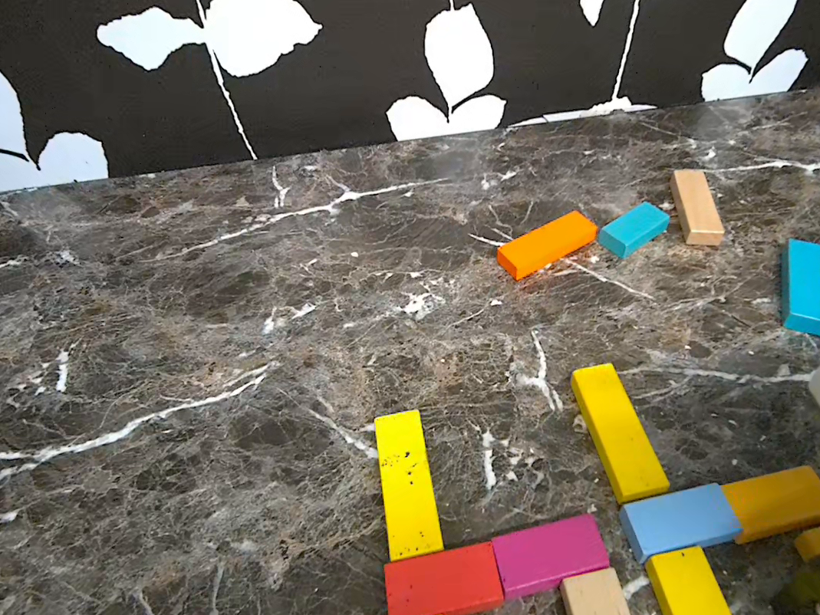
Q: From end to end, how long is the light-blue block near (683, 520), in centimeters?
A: 6.4cm
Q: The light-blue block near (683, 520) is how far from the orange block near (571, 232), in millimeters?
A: 251mm
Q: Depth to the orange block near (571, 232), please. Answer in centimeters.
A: 45.1cm
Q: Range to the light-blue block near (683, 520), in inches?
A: 11.5in
